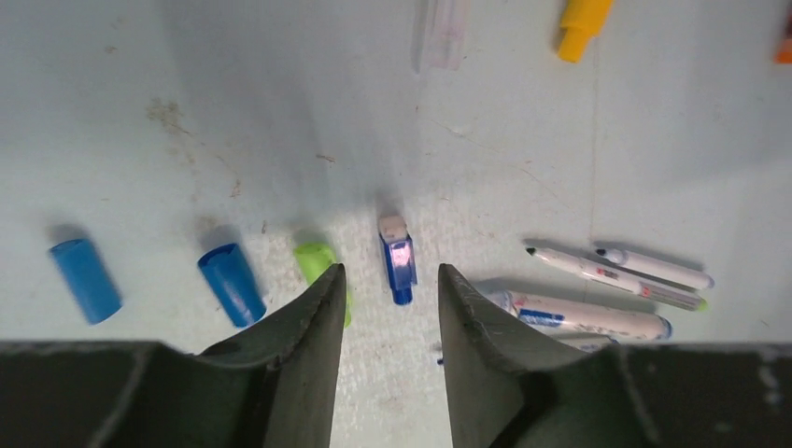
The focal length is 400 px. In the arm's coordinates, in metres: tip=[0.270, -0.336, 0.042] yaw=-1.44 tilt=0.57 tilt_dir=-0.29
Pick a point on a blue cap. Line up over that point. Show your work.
Blue cap: pixel (223, 266)
Where the gripper would land: (378, 247)
Offset right in the picture ~ -0.060 m
Offset up in the picture ~ 0.001 m
Picture right, in the arm's axes = (cos(yaw), sin(yaw)) = (cos(-1.44), sin(-1.44)) = (0.130, -0.991)
Picture up, in the arm's axes = (-sin(yaw), cos(yaw)) = (0.991, 0.130)
Move = offset right * picture right + offset up * picture up = -0.060 * (0.130, -0.991) + 0.001 * (0.991, 0.130) = (-0.007, 0.060) m
Target = tip + move = (0.270, -0.336) + (-0.007, 0.060) = (0.263, -0.276) m
Distance to move = sqrt((-0.007)**2 + 0.060**2) = 0.060 m
Lined up already (within 0.02 m)? 0.060 >= 0.02, so no
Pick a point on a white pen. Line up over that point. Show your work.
White pen: pixel (656, 291)
Where the gripper would land: (378, 247)
Offset right in the picture ~ 0.156 m
Offset up in the picture ~ -0.045 m
Picture right, in the arm's axes = (cos(yaw), sin(yaw)) = (cos(-1.44), sin(-1.44)) = (0.130, -0.991)
Picture up, in the arm's axes = (-sin(yaw), cos(yaw)) = (0.991, 0.130)
Move = offset right * picture right + offset up * picture up = 0.156 * (0.130, -0.991) + (-0.045) * (0.991, 0.130) = (-0.024, -0.160) m
Target = tip + move = (0.270, -0.336) + (-0.024, -0.160) = (0.246, -0.496) m
Distance to move = sqrt((-0.024)**2 + (-0.160)**2) = 0.162 m
Lined up already (within 0.02 m)? 0.162 >= 0.02, so no
